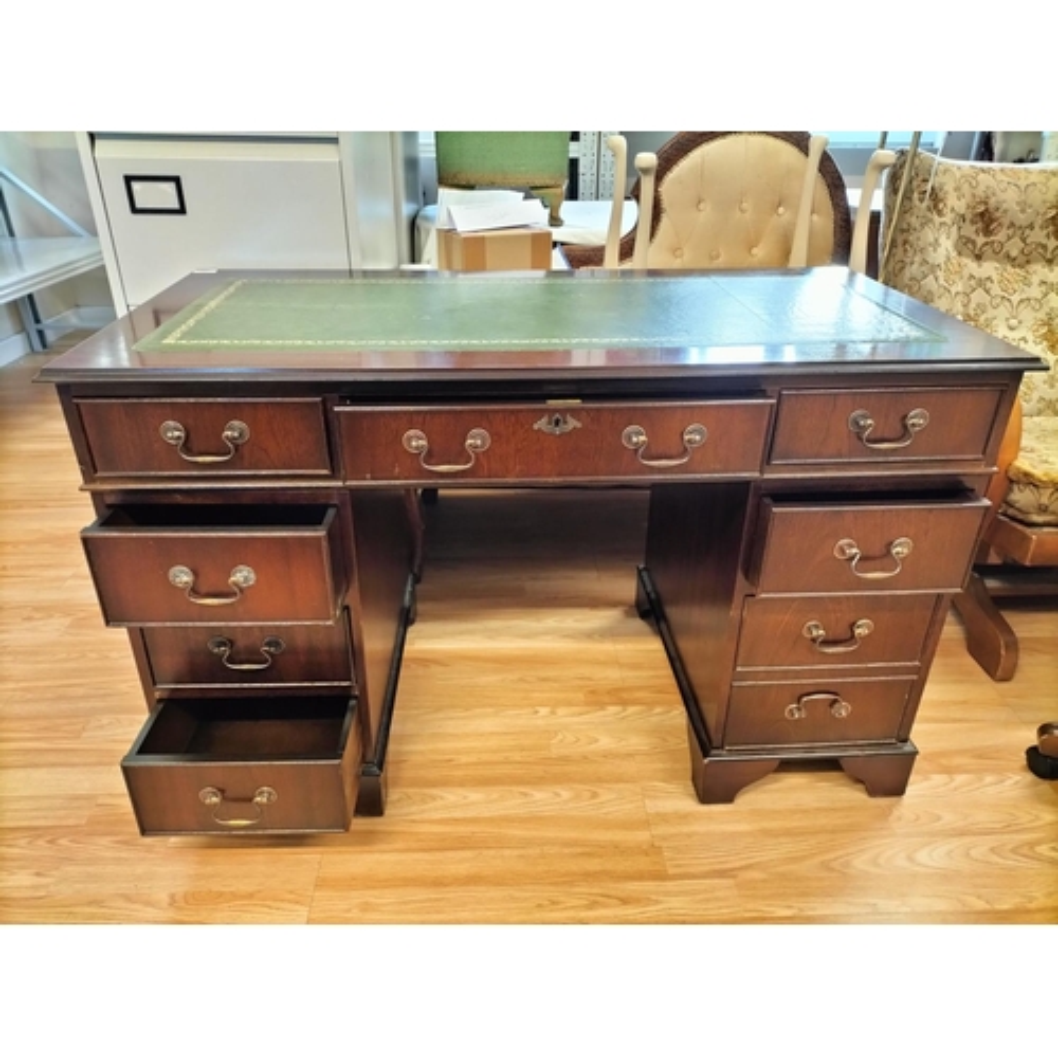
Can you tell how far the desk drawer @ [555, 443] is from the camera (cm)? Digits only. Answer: 128
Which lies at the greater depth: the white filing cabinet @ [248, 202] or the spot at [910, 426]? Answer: white filing cabinet @ [248, 202]
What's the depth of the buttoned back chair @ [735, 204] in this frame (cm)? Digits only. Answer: 214
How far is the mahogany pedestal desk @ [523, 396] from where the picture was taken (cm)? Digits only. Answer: 126
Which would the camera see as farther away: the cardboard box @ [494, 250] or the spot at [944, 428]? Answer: cardboard box @ [494, 250]
